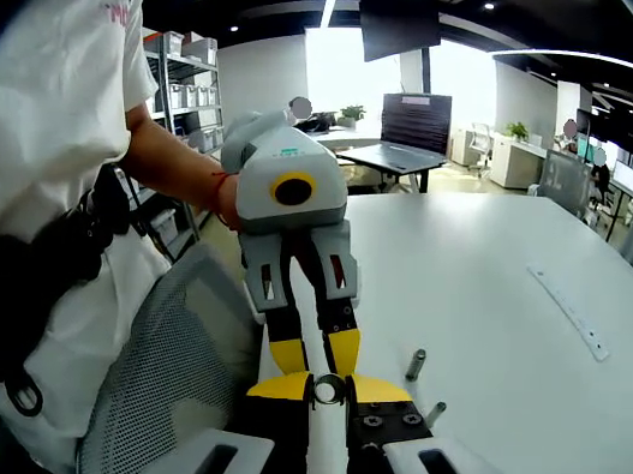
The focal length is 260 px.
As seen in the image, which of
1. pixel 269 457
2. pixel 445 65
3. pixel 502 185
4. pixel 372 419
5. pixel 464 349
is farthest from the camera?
pixel 445 65

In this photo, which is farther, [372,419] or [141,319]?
[141,319]

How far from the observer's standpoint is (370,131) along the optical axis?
2.53 metres

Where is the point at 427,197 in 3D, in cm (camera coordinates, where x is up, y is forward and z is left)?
(13.5, 78.3, -36.4)

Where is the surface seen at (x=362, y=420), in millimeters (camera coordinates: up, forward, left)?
(-59, 66, -15)

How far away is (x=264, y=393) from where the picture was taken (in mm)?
83

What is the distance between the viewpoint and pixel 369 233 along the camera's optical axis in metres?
0.60

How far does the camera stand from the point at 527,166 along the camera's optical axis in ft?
8.91

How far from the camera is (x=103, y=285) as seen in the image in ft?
0.47

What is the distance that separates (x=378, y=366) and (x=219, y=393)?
212mm

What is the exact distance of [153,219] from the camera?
1.77 metres

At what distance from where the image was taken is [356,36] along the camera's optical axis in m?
3.19

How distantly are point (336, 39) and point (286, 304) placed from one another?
4.52 meters

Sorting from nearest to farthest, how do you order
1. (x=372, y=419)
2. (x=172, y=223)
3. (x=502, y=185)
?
(x=372, y=419) < (x=172, y=223) < (x=502, y=185)

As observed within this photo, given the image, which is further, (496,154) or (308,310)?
(496,154)

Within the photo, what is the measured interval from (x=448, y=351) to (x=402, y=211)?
46.4 centimetres

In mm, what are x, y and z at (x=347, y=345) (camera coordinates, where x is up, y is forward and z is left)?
(-71, 156, -20)

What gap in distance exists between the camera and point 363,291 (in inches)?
16.97

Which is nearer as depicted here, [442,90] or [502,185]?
[502,185]

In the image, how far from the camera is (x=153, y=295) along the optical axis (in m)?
0.25

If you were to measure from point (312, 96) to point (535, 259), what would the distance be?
408.6cm

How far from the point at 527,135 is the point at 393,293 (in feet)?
15.14

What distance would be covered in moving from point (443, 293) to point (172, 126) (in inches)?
85.06
